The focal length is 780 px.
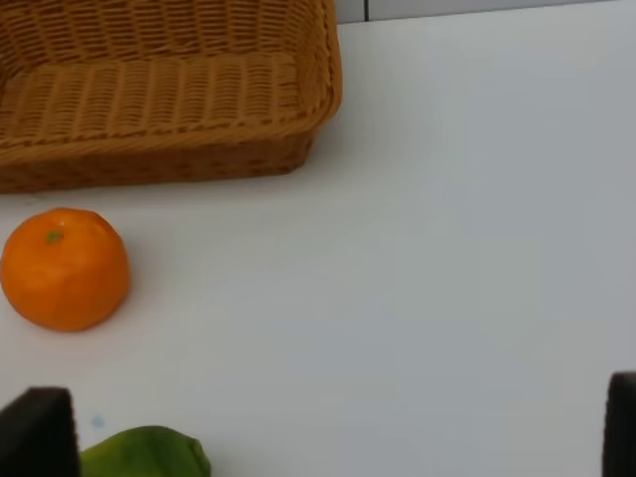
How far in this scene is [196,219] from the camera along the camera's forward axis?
52.3 cm

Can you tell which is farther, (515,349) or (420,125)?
(420,125)

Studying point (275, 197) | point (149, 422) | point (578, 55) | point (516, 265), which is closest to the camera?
point (149, 422)

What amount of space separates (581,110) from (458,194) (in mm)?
124

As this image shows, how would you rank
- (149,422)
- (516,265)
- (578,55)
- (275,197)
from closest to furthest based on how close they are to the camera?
(149,422) → (516,265) → (275,197) → (578,55)

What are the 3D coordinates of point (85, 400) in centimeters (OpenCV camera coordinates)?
(-12.8, 8.9, 43.6)

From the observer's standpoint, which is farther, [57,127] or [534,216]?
[57,127]

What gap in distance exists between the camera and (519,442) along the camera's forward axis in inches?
15.78

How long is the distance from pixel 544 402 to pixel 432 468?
0.231ft

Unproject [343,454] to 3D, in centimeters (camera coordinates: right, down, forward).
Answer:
(1.3, 10.9, 40.3)

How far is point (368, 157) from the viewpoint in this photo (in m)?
0.551

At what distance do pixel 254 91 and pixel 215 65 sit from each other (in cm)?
4.9

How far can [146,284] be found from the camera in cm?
48.8

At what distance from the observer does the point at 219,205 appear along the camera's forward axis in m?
0.531

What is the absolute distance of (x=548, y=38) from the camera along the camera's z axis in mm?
628

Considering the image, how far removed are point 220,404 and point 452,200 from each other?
203 mm

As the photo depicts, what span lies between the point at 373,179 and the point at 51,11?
0.939 feet

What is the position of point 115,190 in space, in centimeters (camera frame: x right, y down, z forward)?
(-14.1, -3.3, 54.7)

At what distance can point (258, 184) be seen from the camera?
541mm

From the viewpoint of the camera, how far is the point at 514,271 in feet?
1.553

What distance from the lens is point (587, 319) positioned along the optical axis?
0.447 meters

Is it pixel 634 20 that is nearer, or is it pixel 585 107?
pixel 585 107

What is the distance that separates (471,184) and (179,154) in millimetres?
194
